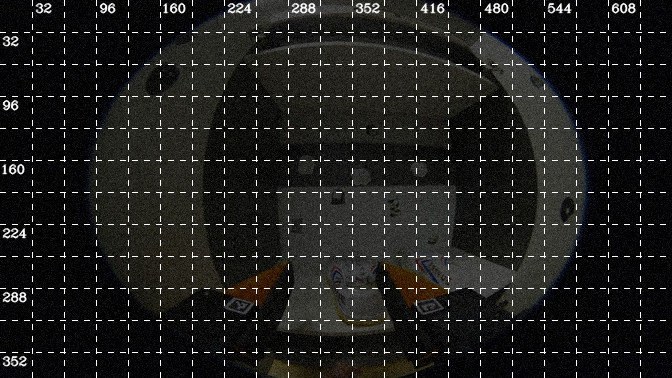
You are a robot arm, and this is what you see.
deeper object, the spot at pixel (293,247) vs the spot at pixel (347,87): The spot at pixel (293,247).
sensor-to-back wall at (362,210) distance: 38.8 centimeters.
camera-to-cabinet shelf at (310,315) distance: 16.5 centimeters.
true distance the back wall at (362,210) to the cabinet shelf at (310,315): 28.0 centimeters.
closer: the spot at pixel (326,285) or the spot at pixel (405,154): The spot at pixel (326,285).
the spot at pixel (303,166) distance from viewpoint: 38.6 centimeters.
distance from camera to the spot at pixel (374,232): 38.9 centimeters.
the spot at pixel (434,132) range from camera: 38.5 centimeters.
